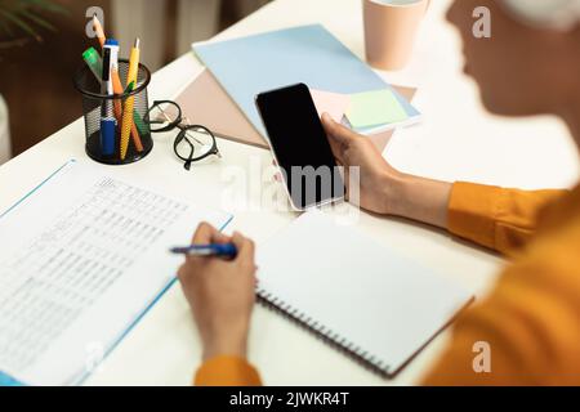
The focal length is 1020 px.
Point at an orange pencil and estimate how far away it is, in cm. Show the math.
Position in the image: (116, 85)
Edges: (94, 14), (138, 151)
Size in the image = sqrt((138 - 94)^2 + (151 - 14)^2) = 144 px
Real size: about 15.5 cm
Distance = focal length * real size / size in the image = 1020 * 15.5 / 144 = 109.8 cm
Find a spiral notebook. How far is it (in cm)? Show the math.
Position in the image: (356, 291)
Edges: (258, 250), (441, 330)
Size in the image = sqrt((441 - 258)^2 + (330 - 250)^2) = 200 px
Real size: about 19.6 cm
Distance = focal length * real size / size in the image = 1020 * 19.6 / 200 = 100.0 cm
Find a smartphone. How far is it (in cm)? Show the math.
Position in the image: (300, 147)
Edges: (277, 89), (322, 204)
Size in the image = sqrt((322 - 277)^2 + (204 - 89)^2) = 123 px
Real size: about 13.5 cm
Distance = focal length * real size / size in the image = 1020 * 13.5 / 123 = 112.0 cm
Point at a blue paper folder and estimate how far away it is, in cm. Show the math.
Position in the image: (289, 66)
Edges: (196, 53), (418, 112)
Size in the image = sqrt((418 - 196)^2 + (112 - 53)^2) = 230 px
Real size: about 29.9 cm
Distance = focal length * real size / size in the image = 1020 * 29.9 / 230 = 132.6 cm
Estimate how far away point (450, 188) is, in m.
1.100
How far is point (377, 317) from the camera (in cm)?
97.3
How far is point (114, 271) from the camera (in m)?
1.005
